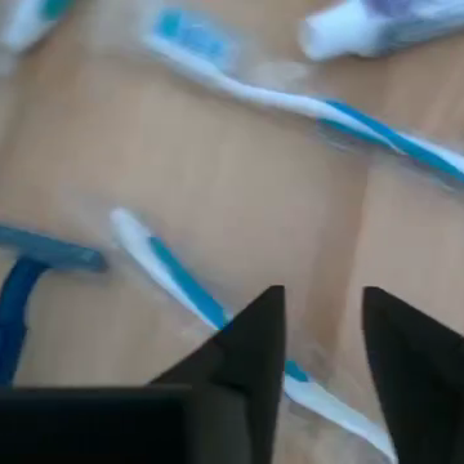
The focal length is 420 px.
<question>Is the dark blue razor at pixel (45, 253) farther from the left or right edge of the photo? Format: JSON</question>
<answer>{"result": "right"}</answer>
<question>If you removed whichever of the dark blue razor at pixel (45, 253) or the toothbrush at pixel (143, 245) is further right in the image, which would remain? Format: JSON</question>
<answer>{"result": "the dark blue razor"}</answer>
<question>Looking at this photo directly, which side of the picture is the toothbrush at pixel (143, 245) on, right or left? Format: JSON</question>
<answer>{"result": "left"}</answer>
